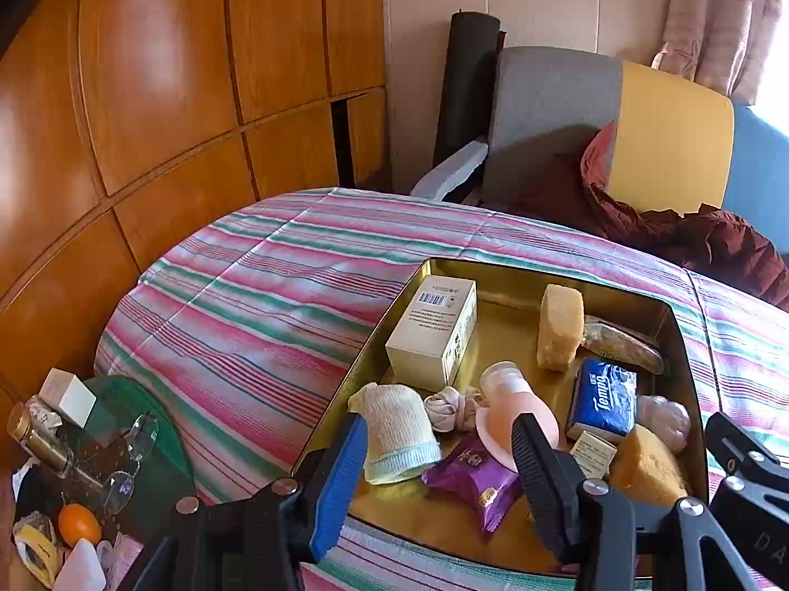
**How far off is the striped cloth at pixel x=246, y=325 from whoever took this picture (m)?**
0.367 m.

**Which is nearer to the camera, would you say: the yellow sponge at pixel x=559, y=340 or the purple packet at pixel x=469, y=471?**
The purple packet.

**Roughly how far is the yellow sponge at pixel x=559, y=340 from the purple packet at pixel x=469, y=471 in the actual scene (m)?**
0.127 m.

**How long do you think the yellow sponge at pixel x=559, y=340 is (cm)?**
7.5 cm.

